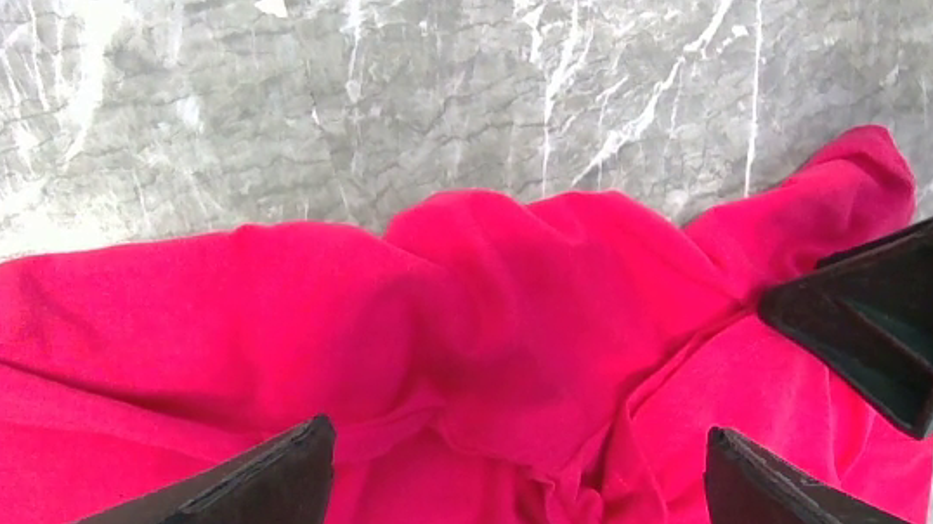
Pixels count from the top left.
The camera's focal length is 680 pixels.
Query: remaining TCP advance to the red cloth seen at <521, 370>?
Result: 7 centimeters.
